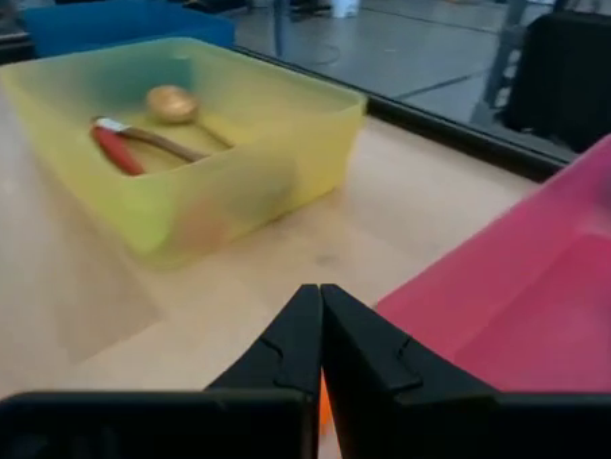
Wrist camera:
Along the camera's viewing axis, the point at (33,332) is 0.21 m out.
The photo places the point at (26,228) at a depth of 0.27 m.
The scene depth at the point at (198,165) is 0.23 m.
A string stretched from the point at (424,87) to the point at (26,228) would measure 3.30 m.
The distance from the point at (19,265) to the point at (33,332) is 0.06 m.
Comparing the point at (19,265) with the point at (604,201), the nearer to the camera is the point at (19,265).
